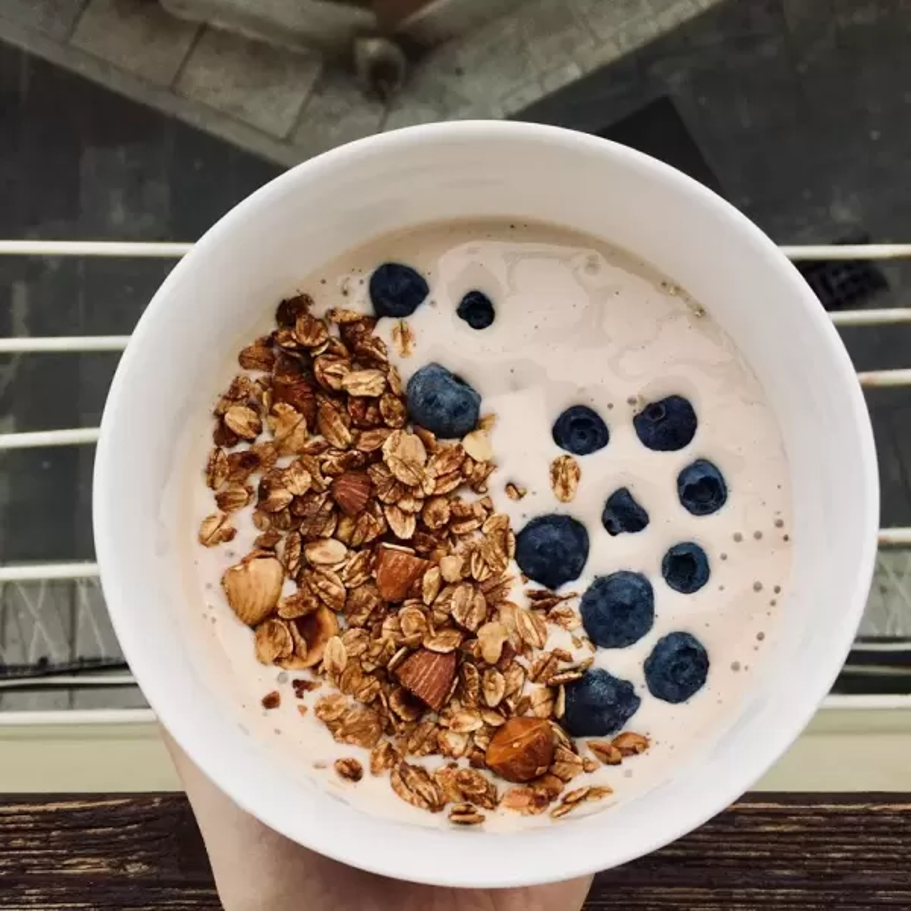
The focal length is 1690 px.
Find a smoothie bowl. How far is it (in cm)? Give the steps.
Pixel: (483, 506)
Endpoints: (100, 506), (872, 500)
Apparent size = √((872 − 100)² + (506 − 500)²) = 772 px
Real size ≈ 15.3 cm
Distance = focal length × real size ÷ apparent size = 1690 × 15.3 ÷ 772 = 33.5 cm
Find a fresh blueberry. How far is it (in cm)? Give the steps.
Pixel: (551, 550)
Endpoints: (521, 570), (583, 529)
Apparent size = √((583 − 521)² + (570 − 529)²) = 74 px
Real size ≈ 1.5 cm
Distance = focal length × real size ÷ apparent size = 1690 × 1.5 ÷ 74 = 34.3 cm
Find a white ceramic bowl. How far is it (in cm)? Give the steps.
Pixel: (538, 195)
Endpoints: (107, 438), (872, 486)
Apparent size = √((872 − 107)² + (486 − 438)²) = 767 px
Real size ≈ 14.2 cm
Distance = focal length × real size ÷ apparent size = 1690 × 14.2 ÷ 767 = 31.3 cm
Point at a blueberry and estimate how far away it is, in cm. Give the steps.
Pixel: (598, 705)
Endpoints: (564, 718), (635, 690)
Apparent size = √((635 − 564)² + (718 − 690)²) = 76 px
Real size ≈ 1.5 cm
Distance = focal length × real size ÷ apparent size = 1690 × 1.5 ÷ 76 = 33.4 cm
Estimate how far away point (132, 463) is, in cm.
31.1
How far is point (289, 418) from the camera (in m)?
0.335
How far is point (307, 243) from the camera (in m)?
0.329
